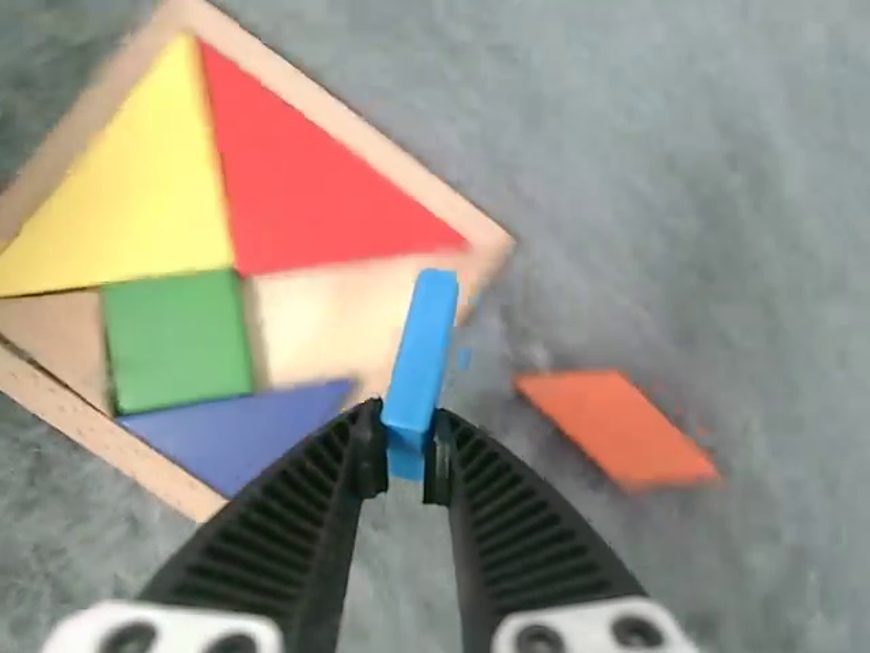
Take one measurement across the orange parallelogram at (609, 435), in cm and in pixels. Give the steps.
Physical size ~ 2.7 cm
Opposite edges: (588, 459), (646, 397)
Size in the image = sqrt((646 - 588)**2 + (459 - 397)**2) = 85 px
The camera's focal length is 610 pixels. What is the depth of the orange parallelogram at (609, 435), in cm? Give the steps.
Depth = focal length * physical size / size in the image = 610 * 2.7 / 85 = 19.4 cm
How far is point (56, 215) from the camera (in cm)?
16.9
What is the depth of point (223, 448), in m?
0.17
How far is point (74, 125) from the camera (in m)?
0.17
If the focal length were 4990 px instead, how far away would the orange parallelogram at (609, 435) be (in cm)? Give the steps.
Depth = focal length * physical size / size in the image = 4990 * 2.7 / 85 = 158.5 cm
